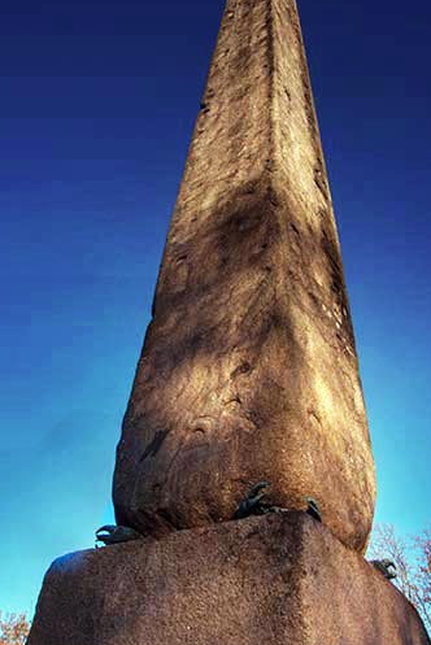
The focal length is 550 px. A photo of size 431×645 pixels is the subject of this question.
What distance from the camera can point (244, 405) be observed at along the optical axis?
165cm

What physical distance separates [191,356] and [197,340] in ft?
0.23

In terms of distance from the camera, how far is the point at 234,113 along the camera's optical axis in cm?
298

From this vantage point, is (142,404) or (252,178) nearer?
(142,404)

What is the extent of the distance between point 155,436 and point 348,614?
2.61 ft

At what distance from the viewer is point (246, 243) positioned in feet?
7.14

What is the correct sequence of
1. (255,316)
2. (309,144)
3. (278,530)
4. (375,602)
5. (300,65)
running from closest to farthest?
(278,530) → (375,602) → (255,316) → (309,144) → (300,65)

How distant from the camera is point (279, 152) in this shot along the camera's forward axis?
2.51 metres

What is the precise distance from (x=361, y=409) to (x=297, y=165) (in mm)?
1213

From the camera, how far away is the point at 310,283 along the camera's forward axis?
218 cm

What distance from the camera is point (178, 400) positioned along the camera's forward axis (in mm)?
1855

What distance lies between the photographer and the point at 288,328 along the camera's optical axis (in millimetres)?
1802

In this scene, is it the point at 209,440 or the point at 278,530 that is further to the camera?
the point at 209,440

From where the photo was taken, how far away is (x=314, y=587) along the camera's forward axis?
118 cm

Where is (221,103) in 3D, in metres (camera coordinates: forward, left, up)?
(3.20, -0.03, 1.25)

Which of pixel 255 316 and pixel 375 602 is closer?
pixel 375 602

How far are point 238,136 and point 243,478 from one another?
188cm

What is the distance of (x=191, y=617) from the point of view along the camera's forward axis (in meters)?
1.26

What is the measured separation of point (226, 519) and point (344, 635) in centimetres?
39

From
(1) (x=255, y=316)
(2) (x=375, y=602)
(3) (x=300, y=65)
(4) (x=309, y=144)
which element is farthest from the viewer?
(3) (x=300, y=65)

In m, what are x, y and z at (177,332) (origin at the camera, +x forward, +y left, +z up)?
(2.13, 0.15, -0.04)

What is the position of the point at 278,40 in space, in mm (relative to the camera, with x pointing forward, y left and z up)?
(3299, -369, 1653)

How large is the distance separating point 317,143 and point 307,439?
216cm
